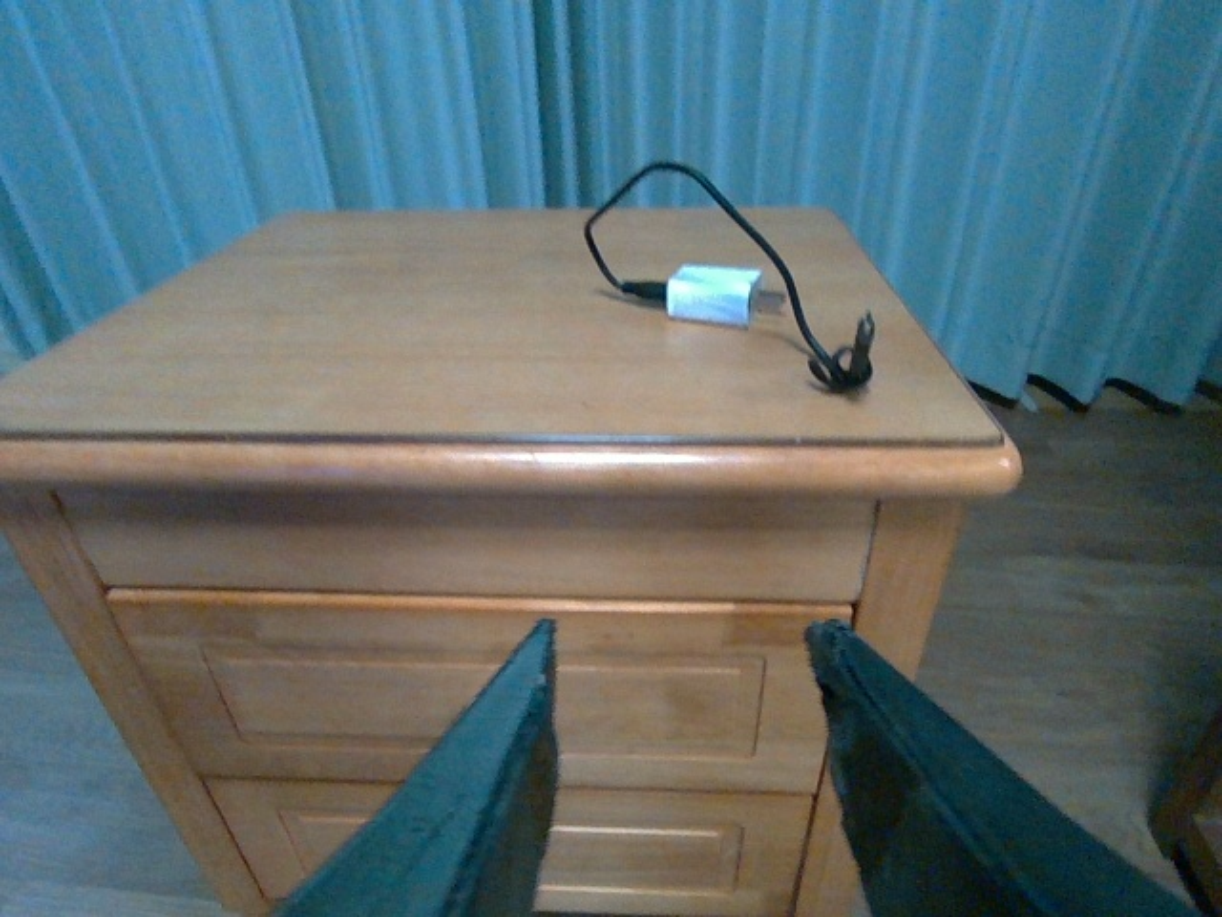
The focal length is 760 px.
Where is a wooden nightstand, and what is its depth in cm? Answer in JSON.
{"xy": [379, 440], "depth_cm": 31.8}
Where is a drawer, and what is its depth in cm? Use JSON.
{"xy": [298, 686], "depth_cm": 40.5}
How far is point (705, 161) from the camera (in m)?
1.087
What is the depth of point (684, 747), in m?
0.417
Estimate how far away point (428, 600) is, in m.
0.370
